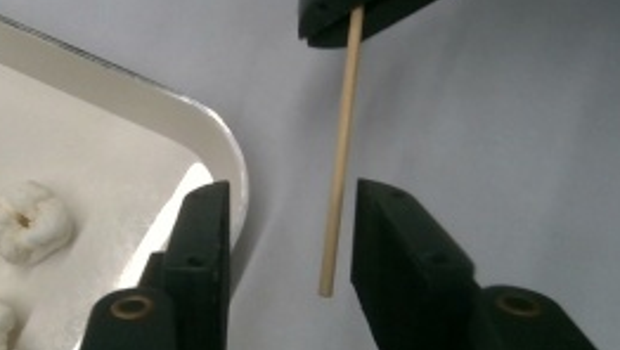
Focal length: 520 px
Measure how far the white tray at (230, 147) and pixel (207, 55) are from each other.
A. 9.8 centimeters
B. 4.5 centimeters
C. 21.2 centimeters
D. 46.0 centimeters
B. 4.5 centimeters
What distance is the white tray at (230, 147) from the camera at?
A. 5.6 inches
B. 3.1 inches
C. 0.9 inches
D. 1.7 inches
A. 5.6 inches
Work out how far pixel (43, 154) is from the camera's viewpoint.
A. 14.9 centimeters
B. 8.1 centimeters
A. 14.9 centimeters
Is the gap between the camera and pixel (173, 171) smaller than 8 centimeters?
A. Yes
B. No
B. No
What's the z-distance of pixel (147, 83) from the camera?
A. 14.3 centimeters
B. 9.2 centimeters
A. 14.3 centimeters
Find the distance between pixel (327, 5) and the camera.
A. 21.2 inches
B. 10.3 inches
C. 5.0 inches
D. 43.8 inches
C. 5.0 inches
